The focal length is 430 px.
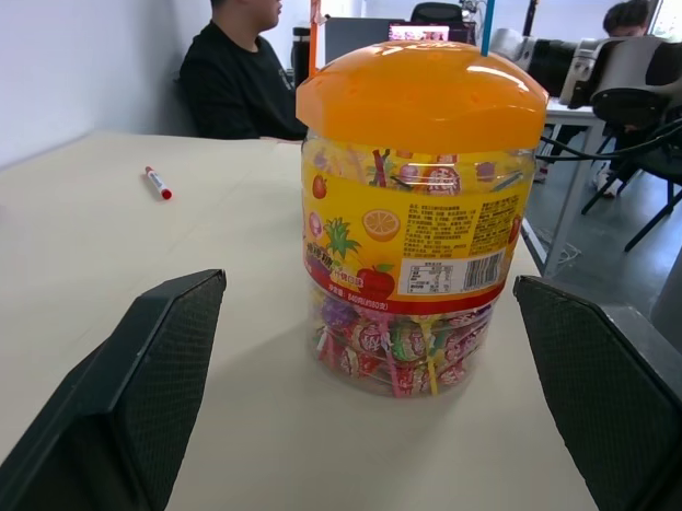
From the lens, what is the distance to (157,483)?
0.216 ft

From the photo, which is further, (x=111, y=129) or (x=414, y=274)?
(x=111, y=129)

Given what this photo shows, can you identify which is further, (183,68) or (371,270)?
(183,68)

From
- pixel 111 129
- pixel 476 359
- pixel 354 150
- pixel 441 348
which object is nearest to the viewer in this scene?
pixel 354 150

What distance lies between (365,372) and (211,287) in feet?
0.572

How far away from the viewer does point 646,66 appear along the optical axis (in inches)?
13.93

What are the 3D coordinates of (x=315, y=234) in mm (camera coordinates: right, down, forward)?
(-13, -11, 222)

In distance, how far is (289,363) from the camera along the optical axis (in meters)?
0.283

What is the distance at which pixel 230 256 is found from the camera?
407 millimetres

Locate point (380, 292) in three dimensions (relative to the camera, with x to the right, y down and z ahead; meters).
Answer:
(0.019, 0.018, 0.211)

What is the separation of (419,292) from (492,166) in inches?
2.60

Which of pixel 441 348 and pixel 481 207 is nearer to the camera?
pixel 481 207

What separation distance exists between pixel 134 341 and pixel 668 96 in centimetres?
42.9

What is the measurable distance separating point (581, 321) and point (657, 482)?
0.085ft

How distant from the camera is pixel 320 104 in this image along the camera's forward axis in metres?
0.191

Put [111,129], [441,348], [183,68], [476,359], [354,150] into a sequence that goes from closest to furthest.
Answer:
[354,150] < [441,348] < [476,359] < [111,129] < [183,68]

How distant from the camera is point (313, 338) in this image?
27.8 centimetres

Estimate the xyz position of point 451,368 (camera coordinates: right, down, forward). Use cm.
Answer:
(6.4, 6.6, 25.0)

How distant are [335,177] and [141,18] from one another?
3.063 feet

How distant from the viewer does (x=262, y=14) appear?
102.7 cm

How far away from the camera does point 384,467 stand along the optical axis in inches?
8.63

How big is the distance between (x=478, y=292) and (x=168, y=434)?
6.99 inches

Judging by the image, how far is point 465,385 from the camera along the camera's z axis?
0.877ft
